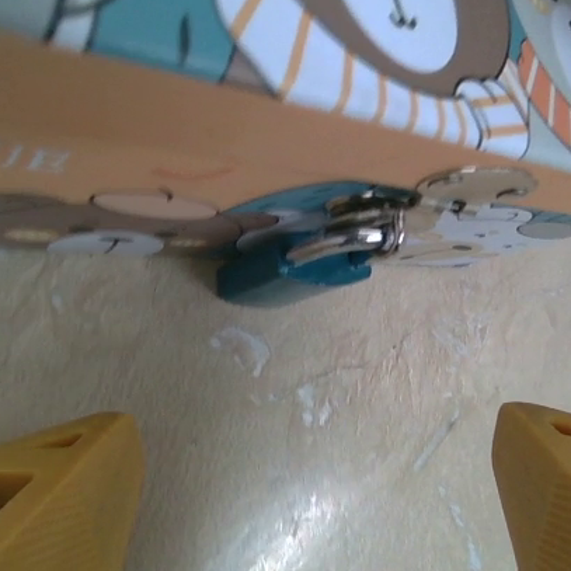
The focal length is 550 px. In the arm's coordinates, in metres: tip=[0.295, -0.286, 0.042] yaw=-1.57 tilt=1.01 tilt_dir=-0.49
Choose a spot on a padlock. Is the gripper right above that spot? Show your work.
Padlock: pixel (282, 277)
Spot straight below the gripper: (233, 441)
Gap right in the image ≈ -0.005 m (measured in the arm's xy plane; from this camera angle, the point appears right of the landing spot)
Gap up in the image ≈ 0.029 m
Image right, in the arm's axes = (cos(yaw), sin(yaw)) = (cos(-1.57), sin(-1.57)) = (0.001, -1.000)
Image up, in the arm's axes = (-sin(yaw), cos(yaw)) = (1.000, 0.001)
Move = gap right × image right + gap up × image up = -0.005 × (0.001, -1.000) + 0.029 × (1.000, 0.001) = (0.029, 0.005) m
New position = tip + move = (0.295, -0.286) + (0.029, 0.005) = (0.324, -0.281) m
Length of the move = √(0.029² + 0.005²) = 0.029 m
Lined up (within 0.02 m)? 0.029 ≥ 0.02, so no
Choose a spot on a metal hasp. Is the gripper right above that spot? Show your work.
Metal hasp: pixel (372, 229)
Spot straight below the gripper: (233, 441)
Gap right in the image ≈ -0.001 m
Gap up in the image ≈ 0.033 m
Image right, in the arm's axes = (cos(yaw), sin(yaw)) = (cos(-1.57), sin(-1.57)) = (0.001, -1.000)
Image up, in the arm's axes = (-sin(yaw), cos(yaw)) = (1.000, 0.001)
Move = gap right × image right + gap up × image up = -0.001 × (0.001, -1.000) + 0.033 × (1.000, 0.001) = (0.033, 0.001) m
New position = tip + move = (0.295, -0.286) + (0.033, 0.001) = (0.328, -0.285) m
Length of the move = √(0.033² + 0.001²) = 0.033 m
Lined up (within 0.02 m)? 0.033 ≥ 0.02, so no
